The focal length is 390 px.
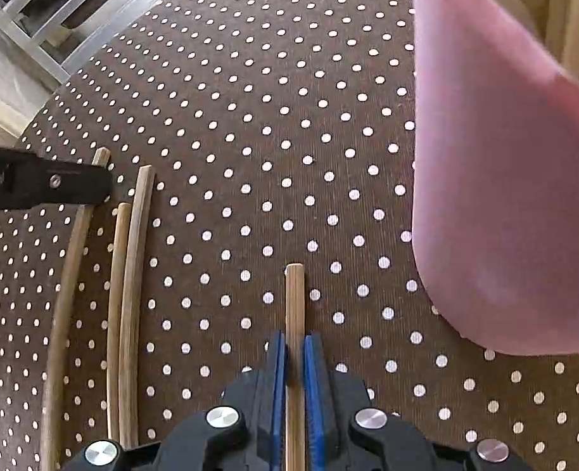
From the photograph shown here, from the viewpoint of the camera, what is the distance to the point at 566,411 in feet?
0.311

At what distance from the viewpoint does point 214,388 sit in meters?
0.129

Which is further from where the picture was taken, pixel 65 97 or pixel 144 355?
pixel 65 97

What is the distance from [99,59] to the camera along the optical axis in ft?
0.704

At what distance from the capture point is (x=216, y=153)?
0.527 ft

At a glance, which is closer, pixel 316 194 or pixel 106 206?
pixel 316 194

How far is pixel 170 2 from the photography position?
21.3 cm

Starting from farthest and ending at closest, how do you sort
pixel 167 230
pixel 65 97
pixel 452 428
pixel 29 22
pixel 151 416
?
pixel 29 22 > pixel 65 97 > pixel 167 230 > pixel 151 416 > pixel 452 428

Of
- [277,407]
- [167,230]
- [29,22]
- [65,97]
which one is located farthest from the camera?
[29,22]

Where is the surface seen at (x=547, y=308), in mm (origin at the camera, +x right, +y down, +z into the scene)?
(43, 12, 55)

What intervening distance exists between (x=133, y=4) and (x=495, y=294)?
85.2 cm

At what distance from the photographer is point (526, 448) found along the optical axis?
0.312ft

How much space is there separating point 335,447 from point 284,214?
88mm

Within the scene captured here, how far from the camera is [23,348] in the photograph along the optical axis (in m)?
0.159

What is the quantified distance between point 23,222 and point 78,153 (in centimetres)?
5.3

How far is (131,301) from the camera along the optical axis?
0.144m

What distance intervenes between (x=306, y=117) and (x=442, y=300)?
0.296 feet

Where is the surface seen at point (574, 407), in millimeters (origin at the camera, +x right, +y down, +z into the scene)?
(94, 56, 94)

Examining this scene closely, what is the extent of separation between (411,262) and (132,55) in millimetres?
194

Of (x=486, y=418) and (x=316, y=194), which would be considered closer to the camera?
(x=486, y=418)

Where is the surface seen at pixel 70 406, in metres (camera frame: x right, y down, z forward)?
(-0.098, 0.075, 0.143)

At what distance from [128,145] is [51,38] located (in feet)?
2.239

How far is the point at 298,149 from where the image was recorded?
0.150 m
